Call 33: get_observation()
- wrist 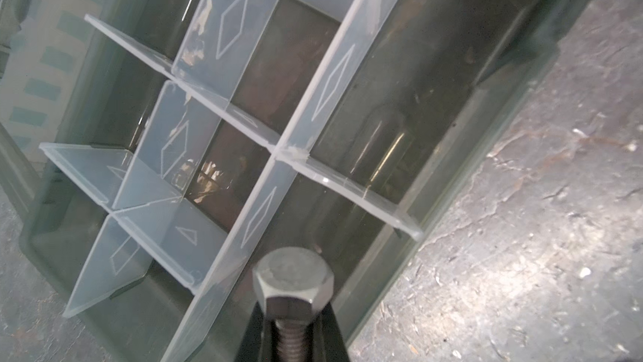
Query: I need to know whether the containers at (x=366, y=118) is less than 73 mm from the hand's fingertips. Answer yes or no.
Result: no
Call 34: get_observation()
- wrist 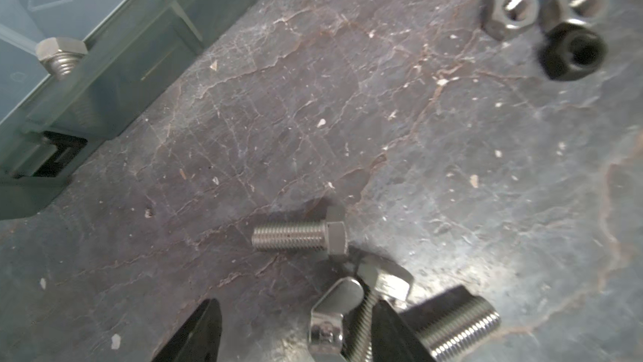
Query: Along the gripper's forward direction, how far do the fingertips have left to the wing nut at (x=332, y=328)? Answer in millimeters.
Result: 16 mm
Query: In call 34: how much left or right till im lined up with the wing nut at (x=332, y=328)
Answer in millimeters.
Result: right by 21 mm
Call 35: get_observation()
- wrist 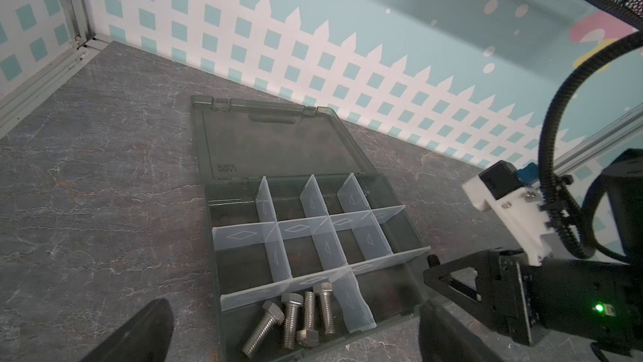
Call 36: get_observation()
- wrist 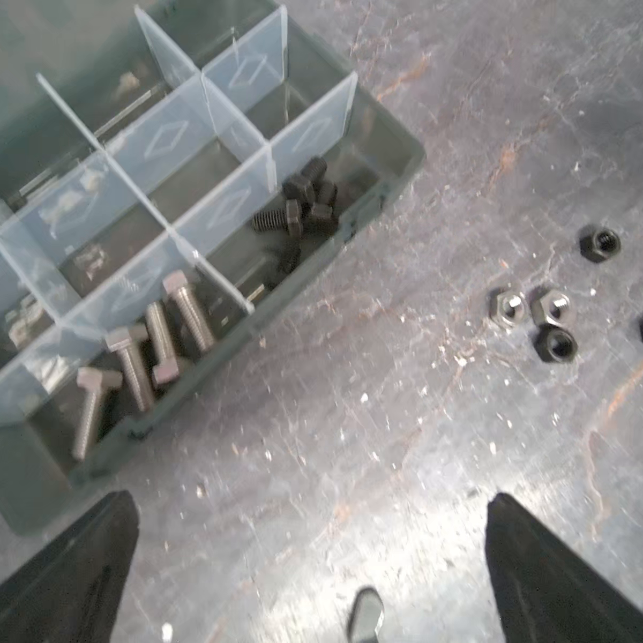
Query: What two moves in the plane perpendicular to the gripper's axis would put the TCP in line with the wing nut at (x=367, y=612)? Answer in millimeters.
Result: right by 37 mm; down by 156 mm
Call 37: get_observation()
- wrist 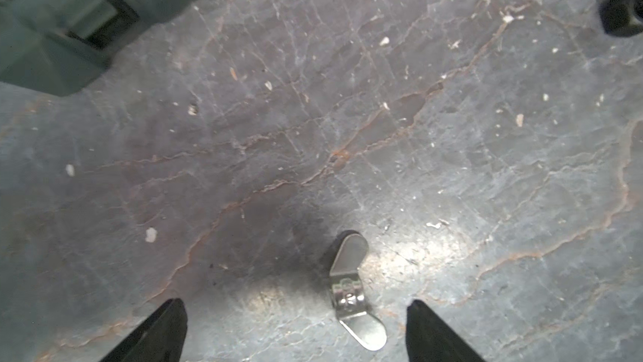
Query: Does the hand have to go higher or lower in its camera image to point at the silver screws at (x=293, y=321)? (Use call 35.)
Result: down
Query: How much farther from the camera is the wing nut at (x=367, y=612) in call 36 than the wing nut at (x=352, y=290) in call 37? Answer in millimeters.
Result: 80 mm
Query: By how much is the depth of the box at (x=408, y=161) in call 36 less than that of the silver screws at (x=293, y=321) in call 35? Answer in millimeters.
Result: 40 mm
